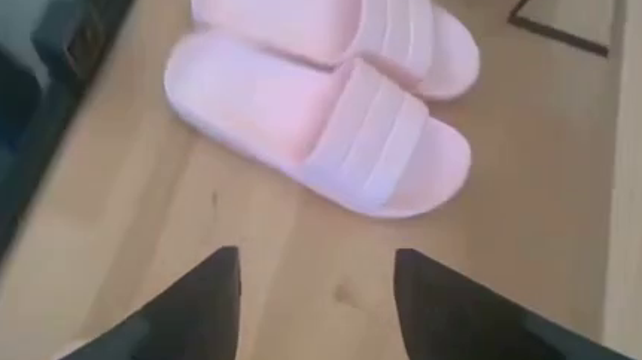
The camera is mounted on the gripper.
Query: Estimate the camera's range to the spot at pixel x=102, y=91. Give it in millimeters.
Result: 385 mm
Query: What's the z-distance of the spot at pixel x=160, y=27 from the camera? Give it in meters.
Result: 0.413 m
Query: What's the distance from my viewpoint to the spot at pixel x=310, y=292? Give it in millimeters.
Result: 370 mm
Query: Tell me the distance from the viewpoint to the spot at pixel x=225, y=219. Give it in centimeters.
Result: 37.4 cm
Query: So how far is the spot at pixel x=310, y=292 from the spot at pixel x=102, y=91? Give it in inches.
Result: 9.2 in
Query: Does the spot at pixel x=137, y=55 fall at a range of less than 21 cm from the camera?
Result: no
